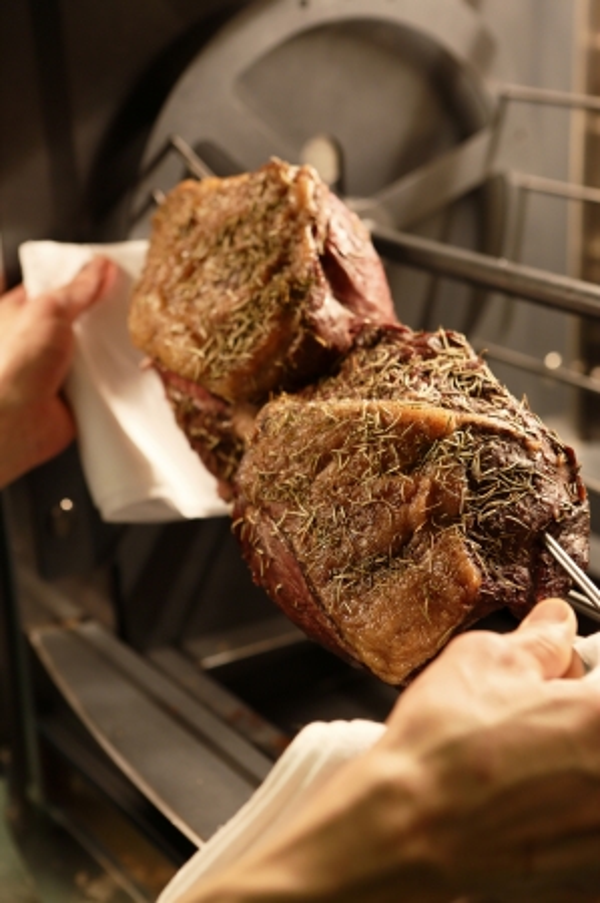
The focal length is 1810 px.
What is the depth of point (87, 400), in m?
1.036
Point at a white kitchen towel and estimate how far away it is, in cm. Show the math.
Position in the image: (121, 400)
Edges: (63, 243), (165, 518)
Span in the image = √((165 - 63)² + (518 - 243)²) = 293 px
Physical span ≈ 16.8 cm
Depth = focal length · physical span / span in the image = 1810 · 16.8 / 293 = 103.8 cm
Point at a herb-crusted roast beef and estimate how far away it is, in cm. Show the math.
Position in the image: (404, 500)
Edges: (243, 544), (572, 456)
Span in the image = √((572 - 243)² + (544 - 456)²) = 341 px
Physical span ≈ 14.3 cm
Depth = focal length · physical span / span in the image = 1810 · 14.3 / 341 = 75.9 cm
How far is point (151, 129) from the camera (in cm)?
104.7
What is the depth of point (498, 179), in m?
1.183
